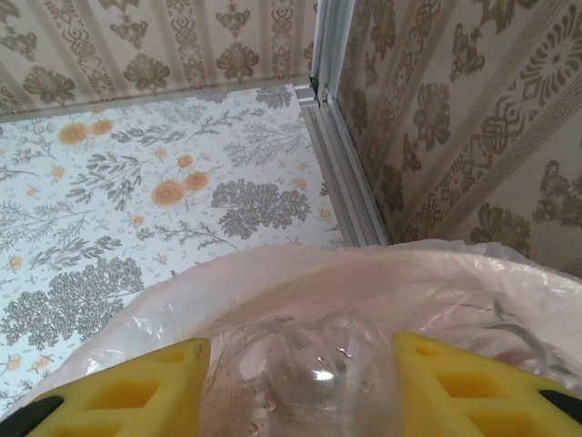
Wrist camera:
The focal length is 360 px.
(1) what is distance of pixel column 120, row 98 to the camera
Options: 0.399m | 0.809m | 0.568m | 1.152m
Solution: 0.568m
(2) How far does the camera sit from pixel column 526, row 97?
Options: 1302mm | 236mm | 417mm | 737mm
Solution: 236mm
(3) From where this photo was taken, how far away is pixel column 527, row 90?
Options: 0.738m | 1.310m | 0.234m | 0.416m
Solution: 0.234m
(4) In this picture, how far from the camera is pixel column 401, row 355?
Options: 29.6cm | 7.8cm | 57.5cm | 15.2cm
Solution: 7.8cm
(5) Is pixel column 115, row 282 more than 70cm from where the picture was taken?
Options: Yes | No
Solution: No
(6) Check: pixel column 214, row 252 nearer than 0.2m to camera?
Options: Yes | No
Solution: No
